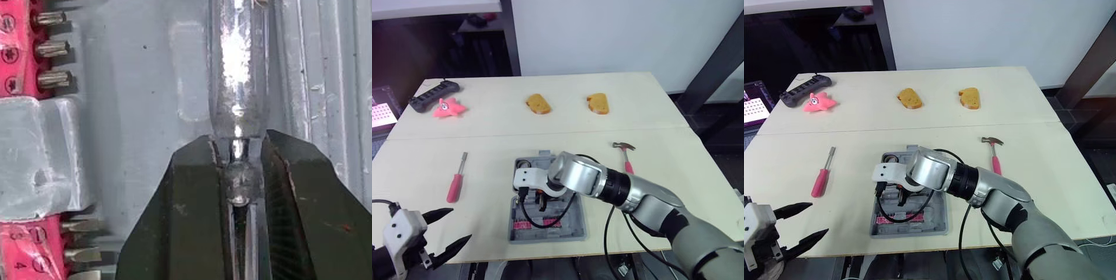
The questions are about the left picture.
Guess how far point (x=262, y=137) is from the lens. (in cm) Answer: 10.2 cm
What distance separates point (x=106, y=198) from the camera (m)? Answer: 0.125 m
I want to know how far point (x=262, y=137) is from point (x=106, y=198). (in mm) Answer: 47 mm
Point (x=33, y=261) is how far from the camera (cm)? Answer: 12.3 cm
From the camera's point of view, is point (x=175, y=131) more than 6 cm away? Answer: Yes
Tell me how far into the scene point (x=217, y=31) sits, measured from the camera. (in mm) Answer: 101 mm
